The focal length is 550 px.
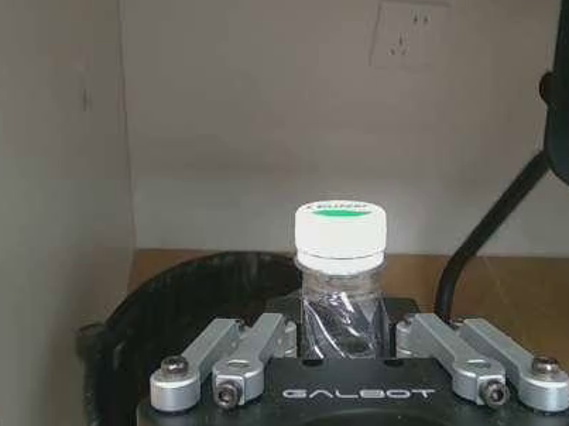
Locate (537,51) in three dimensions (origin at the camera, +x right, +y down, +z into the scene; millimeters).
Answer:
(343, -219, 720)

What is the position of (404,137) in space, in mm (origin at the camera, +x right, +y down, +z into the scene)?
(173, -108, 783)

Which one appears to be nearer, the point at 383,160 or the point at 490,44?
the point at 490,44

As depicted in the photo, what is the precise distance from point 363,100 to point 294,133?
105mm

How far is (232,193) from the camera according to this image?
2.671 feet

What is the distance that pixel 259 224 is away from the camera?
33.57 inches

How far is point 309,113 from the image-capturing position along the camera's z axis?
2.448 ft

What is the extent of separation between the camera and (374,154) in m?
0.796

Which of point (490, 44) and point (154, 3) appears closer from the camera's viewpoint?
point (154, 3)

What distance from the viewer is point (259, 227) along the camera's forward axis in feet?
2.810

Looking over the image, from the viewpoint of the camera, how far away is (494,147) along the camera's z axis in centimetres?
80.6

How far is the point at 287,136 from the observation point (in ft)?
2.506

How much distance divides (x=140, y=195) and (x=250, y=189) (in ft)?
0.523

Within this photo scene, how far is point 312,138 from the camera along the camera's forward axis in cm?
76.8

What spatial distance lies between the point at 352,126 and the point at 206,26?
0.784ft

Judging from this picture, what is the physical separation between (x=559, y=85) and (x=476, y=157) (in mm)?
376

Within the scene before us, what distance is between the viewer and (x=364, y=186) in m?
0.814

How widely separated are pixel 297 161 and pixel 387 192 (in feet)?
0.488

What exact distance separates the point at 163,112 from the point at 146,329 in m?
0.362

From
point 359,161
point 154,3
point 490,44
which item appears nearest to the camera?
point 154,3

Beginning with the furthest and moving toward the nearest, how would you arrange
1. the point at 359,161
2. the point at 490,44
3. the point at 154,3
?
the point at 359,161 > the point at 490,44 > the point at 154,3

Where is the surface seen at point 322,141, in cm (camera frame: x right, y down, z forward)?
(5.4, -10.0, 77.4)
